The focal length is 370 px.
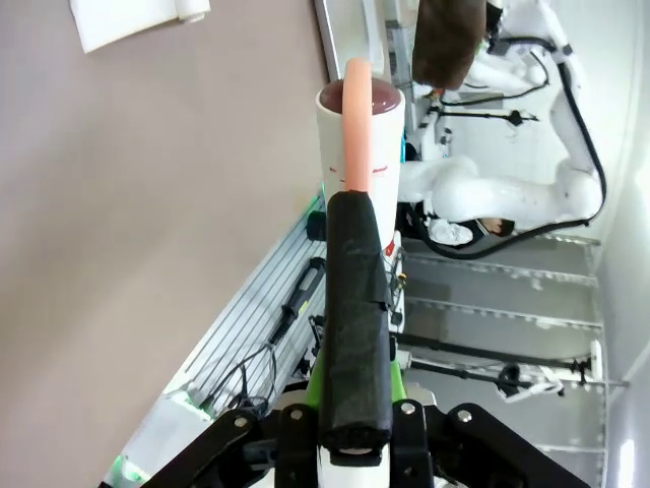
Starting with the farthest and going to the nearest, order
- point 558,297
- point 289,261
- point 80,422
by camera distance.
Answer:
point 558,297, point 289,261, point 80,422

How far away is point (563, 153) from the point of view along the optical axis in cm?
310.3

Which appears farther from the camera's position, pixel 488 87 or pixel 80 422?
pixel 488 87

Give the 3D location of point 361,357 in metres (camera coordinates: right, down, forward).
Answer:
(0.010, 0.028, 0.094)

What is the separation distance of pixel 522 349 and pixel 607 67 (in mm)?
2711

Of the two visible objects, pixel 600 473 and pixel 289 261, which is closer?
pixel 289 261

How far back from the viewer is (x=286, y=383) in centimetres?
91.7

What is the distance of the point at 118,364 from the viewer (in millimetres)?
311

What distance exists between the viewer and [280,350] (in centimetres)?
87.7

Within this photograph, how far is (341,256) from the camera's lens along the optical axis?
11.6cm

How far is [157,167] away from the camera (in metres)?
0.331

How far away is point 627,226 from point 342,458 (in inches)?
153.18

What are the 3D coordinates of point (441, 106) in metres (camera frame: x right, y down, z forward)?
(0.782, -0.962, 2.270)

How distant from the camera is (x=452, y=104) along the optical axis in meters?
2.296

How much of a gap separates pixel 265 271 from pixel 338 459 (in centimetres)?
71.1

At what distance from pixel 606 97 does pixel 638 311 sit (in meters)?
1.970

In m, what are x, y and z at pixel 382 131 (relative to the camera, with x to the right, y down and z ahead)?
(0.026, -0.053, 0.159)

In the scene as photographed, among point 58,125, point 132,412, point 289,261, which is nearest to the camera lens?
point 58,125

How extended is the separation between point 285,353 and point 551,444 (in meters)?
2.437

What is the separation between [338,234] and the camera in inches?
4.84

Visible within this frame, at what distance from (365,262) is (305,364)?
94.7 cm

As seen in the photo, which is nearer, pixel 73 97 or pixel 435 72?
pixel 73 97

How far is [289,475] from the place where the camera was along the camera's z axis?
75 mm
